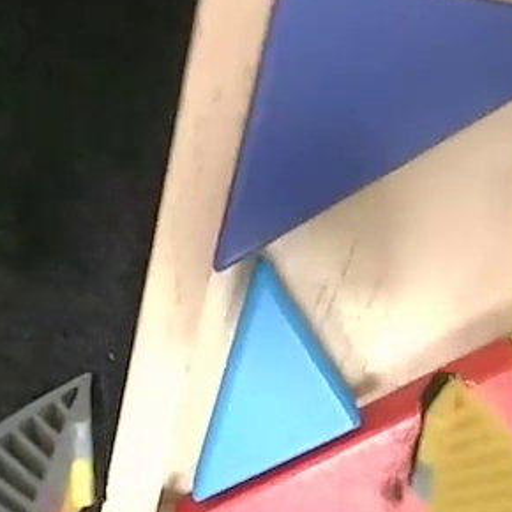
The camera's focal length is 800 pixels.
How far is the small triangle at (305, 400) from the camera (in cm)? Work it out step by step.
Actual span ≈ 2.4 cm
Endpoints: (223, 377), (358, 416)
Apparent span = √((358 - 223)² + (416 - 377)²) = 141 px
Depth = focal length · actual span / apparent span = 800 · 2.4 / 141 = 13.6 cm
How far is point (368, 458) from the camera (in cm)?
14.2
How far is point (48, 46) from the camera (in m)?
0.123
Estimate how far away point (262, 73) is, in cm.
11.7
